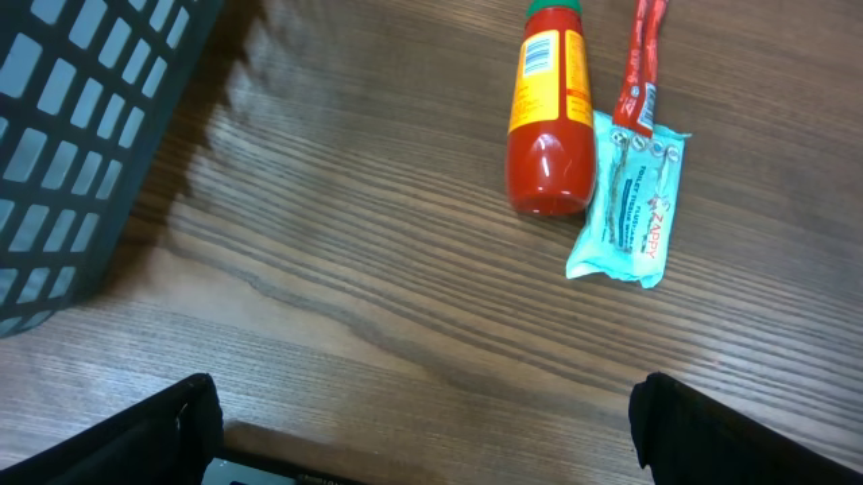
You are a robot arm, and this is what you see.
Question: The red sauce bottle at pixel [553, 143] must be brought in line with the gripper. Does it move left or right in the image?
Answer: left

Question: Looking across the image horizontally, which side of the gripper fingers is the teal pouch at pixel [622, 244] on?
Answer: right

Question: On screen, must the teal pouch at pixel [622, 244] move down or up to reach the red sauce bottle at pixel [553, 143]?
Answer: up

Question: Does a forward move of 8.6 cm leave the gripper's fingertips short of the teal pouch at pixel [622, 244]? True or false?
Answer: True.

